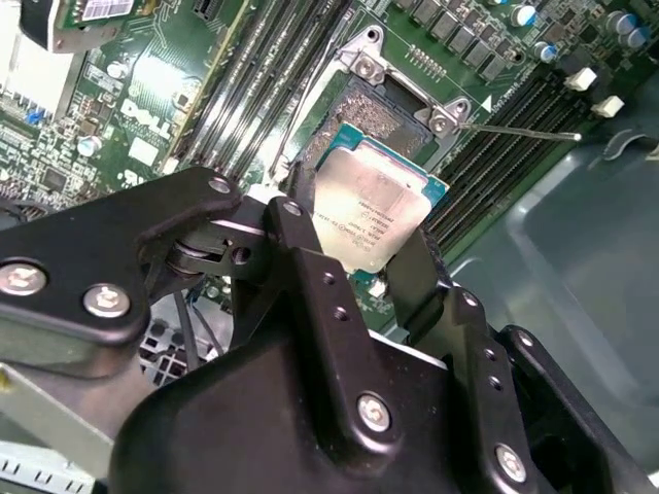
1. What is the distance between the cpu at pixel (376, 201) and the thin metal lever at pixel (520, 133), measured point to point? I need it in centimetres.
10.2 cm
2. Which is nearer in depth, the thin metal lever at pixel (520, 133) or the point at (330, 181)?
the point at (330, 181)
3. What is the distance between the camera and the open socket at pixel (390, 112)? I need it in centimetres.
20.4 cm
4. Give me the depth of the point at (506, 384). I need it in centimetres.
8.9 cm
5. I'm trying to tell which is farther from the camera, the point at (343, 273) or the point at (401, 312).
the point at (401, 312)
6. Say how much deeper the point at (642, 157) sits than the cpu at pixel (376, 201). I need it in centimetres.
3.1 cm
7. The point at (81, 433) is how far from the camera? I need it in centimetres.
5.8 cm
8. Less than 20 cm between the lens and the point at (370, 161)?
yes
